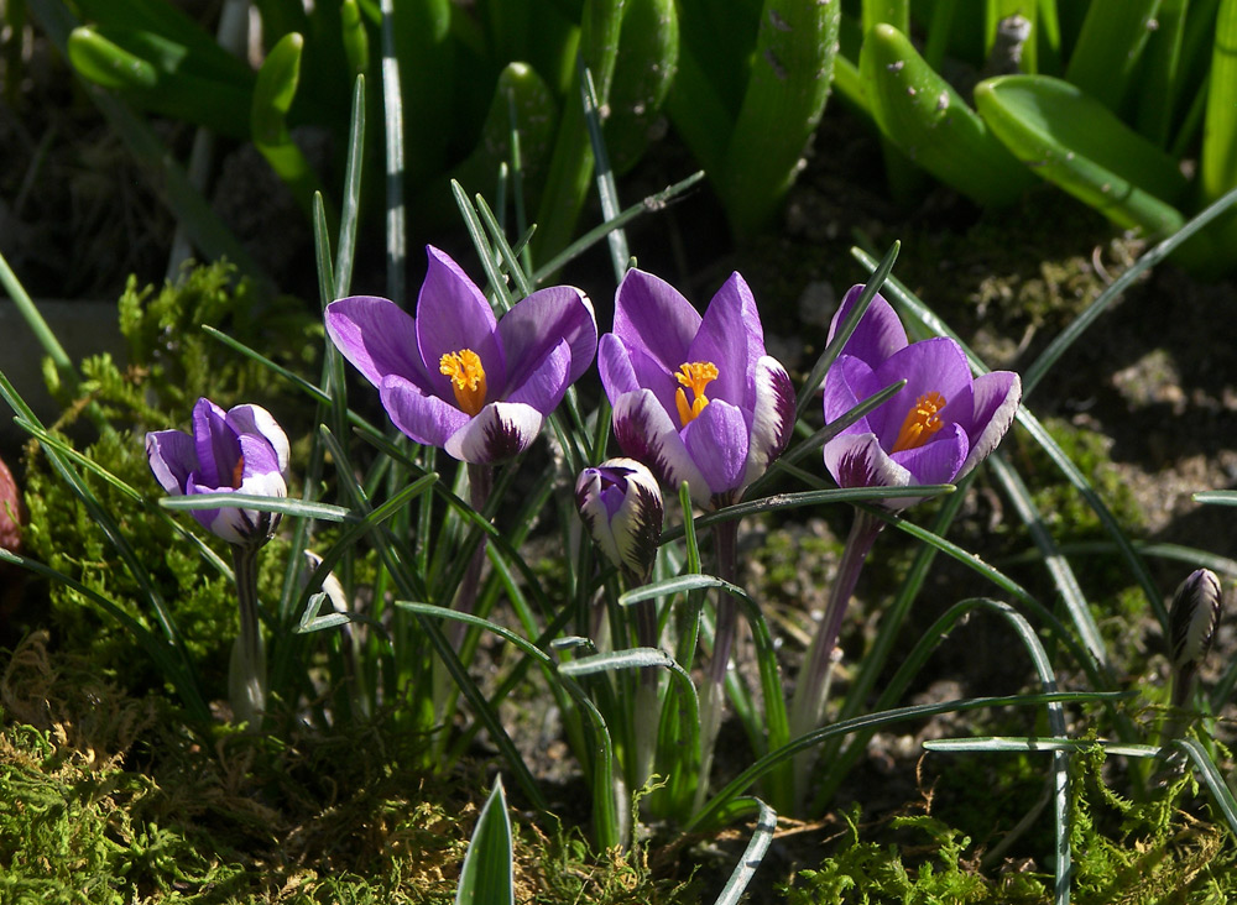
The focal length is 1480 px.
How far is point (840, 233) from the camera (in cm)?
40.7
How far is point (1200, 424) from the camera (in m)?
0.384
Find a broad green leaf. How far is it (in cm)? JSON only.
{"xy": [1084, 150], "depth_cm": 35.9}
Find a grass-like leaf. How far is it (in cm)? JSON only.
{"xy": [260, 506], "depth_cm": 25.3}
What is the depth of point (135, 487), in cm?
33.4
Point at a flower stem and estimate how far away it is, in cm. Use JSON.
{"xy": [825, 643], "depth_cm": 29.9}
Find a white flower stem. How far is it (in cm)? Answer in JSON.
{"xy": [248, 643], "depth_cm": 29.0}
